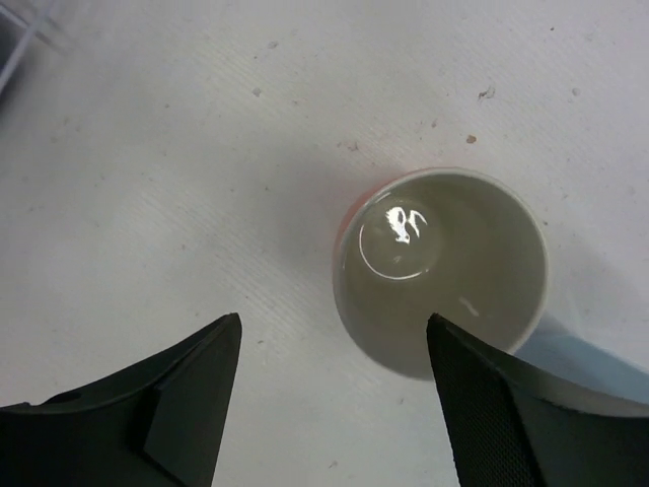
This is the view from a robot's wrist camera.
Operator: Is point (240, 333) located more distant from the camera compared to point (395, 349)? (Y/N)
Robot: N
Operator: What distance is point (149, 259) from the camera at in inches? Round it.
Robot: 10 inches
Operator: Figure out whether point (365, 232) or point (470, 376) is nearer the camera.
Robot: Point (470, 376)
Operator: Can you tell if point (4, 225) is more than 6 inches away from the camera? (Y/N)
Robot: Y
